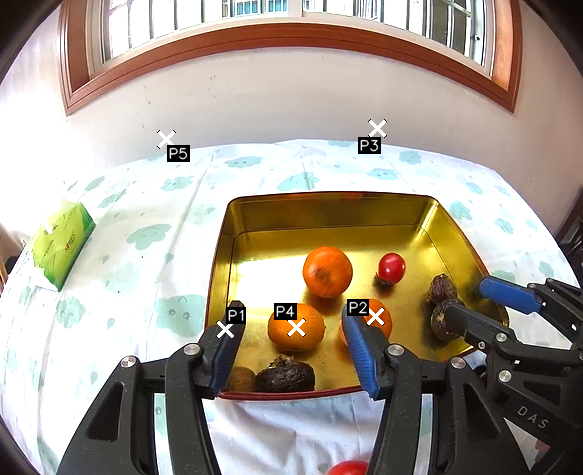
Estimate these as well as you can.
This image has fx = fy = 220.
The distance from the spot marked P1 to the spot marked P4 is 0.064 meters.
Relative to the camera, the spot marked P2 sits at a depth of 0.145 meters.
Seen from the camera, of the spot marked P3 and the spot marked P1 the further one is the spot marked P3.
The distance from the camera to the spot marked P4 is 0.144 meters.
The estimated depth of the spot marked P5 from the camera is 0.511 meters.
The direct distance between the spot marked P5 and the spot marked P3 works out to 0.595 meters.
